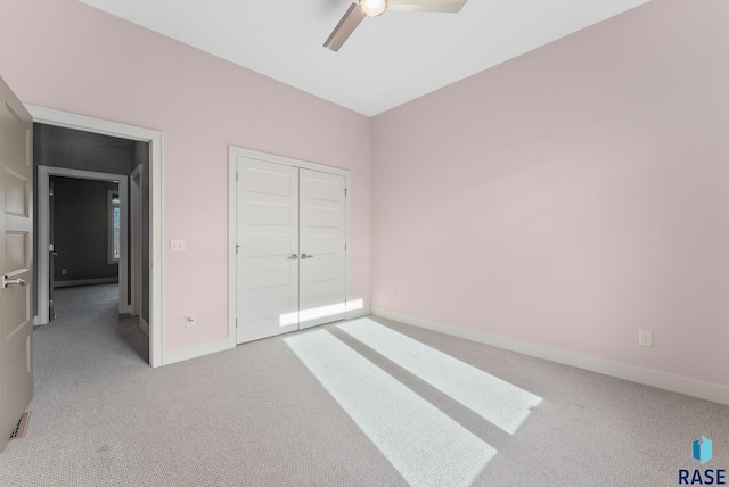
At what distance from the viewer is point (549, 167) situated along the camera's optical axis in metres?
2.90

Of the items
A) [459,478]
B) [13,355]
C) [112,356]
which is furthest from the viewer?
[112,356]

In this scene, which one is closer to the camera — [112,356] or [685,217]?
[685,217]

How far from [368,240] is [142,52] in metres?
3.29

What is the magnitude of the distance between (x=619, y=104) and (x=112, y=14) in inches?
170

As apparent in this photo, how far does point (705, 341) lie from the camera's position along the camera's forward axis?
2.20m

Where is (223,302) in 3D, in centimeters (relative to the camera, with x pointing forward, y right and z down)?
(318, -149, 62)

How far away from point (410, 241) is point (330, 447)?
2.83 meters

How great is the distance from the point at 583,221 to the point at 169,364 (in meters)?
4.04

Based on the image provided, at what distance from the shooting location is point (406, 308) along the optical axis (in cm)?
420

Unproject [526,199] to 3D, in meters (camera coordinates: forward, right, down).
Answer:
(3.05, 1.65, -0.45)

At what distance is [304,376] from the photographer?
8.51 feet

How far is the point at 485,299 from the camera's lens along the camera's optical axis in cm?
339

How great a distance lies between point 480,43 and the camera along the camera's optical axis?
2.89 m

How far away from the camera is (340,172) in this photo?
4.23 meters

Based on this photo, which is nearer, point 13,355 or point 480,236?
point 13,355

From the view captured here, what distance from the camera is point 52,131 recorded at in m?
4.17

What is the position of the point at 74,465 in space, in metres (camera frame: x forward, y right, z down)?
(1.55, -1.50, 1.15)

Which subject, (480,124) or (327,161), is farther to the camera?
(327,161)

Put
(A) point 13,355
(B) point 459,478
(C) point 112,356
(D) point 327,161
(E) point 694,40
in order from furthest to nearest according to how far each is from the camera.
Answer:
(D) point 327,161, (C) point 112,356, (E) point 694,40, (A) point 13,355, (B) point 459,478

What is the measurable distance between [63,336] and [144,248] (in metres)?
1.32

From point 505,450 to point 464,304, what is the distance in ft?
6.51

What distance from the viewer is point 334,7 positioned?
246 cm
